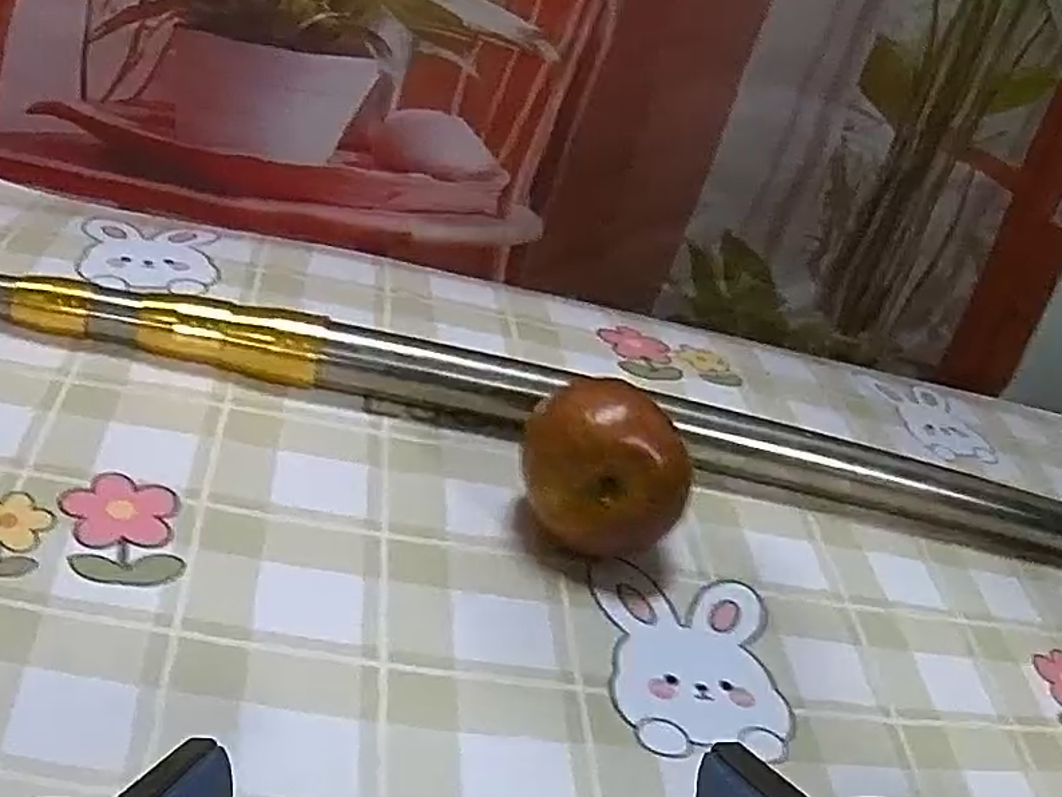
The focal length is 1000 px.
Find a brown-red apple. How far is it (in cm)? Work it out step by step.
Location: (609, 467)
Edges: (603, 379), (611, 559)
Span in the image = √((611 − 603)² + (559 − 379)²) = 180 px
True span ≈ 7.0 cm
Depth = focal length × true span / span in the image = 1000 × 7.0 / 180 = 38.9 cm
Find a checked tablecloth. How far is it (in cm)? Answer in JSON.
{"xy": [345, 662], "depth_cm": 32.3}
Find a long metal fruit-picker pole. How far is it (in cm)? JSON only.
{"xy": [426, 367], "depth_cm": 43.8}
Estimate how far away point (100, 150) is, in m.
0.736
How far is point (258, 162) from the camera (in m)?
0.764
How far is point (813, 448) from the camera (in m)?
0.471
